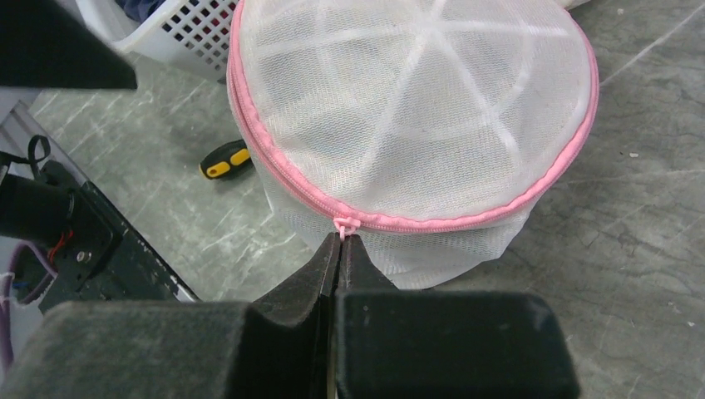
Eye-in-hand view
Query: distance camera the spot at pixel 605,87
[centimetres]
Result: About 23 centimetres.
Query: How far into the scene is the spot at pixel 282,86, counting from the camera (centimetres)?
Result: Its depth is about 15 centimetres.
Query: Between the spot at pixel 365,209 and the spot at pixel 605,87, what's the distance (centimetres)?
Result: I get 20 centimetres.
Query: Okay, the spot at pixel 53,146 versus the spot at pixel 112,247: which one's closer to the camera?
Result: The spot at pixel 112,247 is the nearer one.
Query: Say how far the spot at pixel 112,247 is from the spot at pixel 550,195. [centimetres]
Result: 40 centimetres or so.
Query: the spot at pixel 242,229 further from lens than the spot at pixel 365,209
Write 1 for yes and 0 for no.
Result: 1
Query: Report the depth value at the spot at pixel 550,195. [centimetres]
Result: It's 23 centimetres away.
